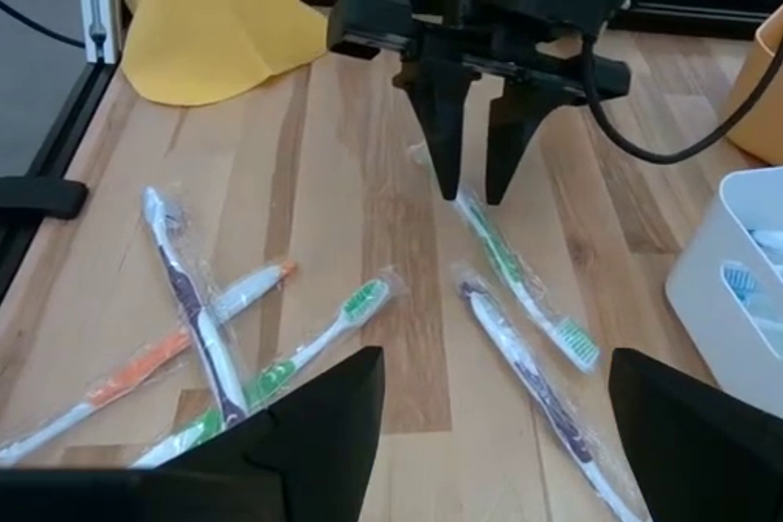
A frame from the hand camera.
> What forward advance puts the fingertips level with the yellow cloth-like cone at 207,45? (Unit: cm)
Close to 30.8 cm.
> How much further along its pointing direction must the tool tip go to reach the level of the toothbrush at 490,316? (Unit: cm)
That'd be 16.8 cm.
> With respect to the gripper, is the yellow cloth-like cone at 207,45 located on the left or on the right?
For the yellow cloth-like cone at 207,45, it's left.
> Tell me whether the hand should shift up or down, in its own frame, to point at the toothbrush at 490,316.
Shift down.
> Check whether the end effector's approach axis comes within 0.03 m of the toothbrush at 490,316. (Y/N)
N
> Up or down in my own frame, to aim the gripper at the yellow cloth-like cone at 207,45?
Move up.
